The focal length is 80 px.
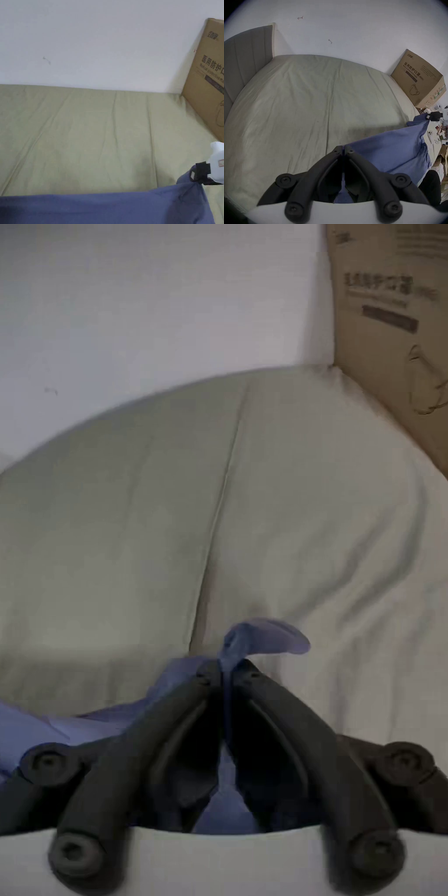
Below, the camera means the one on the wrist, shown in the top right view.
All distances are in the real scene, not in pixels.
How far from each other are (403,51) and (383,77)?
55.0 cm

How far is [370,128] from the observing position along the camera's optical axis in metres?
0.319

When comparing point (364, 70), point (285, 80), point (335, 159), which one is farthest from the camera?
point (364, 70)

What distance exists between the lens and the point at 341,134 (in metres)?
0.280

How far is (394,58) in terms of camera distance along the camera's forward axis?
29.35 inches

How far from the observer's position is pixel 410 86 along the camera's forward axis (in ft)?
2.192

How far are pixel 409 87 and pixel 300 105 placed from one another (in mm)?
1092

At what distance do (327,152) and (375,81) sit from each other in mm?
643

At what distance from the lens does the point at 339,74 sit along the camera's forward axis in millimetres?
521

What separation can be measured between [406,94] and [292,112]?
1.057 m

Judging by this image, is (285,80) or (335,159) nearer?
(335,159)

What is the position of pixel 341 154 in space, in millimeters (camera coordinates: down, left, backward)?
(47, -5, -85)

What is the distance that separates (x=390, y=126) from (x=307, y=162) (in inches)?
15.55

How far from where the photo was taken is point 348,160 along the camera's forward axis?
0.080m

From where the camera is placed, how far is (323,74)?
1.579 ft

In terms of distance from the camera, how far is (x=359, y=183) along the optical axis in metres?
0.058

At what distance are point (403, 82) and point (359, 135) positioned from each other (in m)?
0.997

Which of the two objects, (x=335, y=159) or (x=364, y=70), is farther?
(x=364, y=70)

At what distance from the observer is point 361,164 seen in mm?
64

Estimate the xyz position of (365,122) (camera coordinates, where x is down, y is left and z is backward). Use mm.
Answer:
(44, -125, -335)

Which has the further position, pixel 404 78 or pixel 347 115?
pixel 404 78

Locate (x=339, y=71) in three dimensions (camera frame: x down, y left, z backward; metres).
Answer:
(-0.289, -0.023, -0.552)

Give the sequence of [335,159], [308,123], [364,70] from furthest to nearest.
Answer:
1. [364,70]
2. [308,123]
3. [335,159]
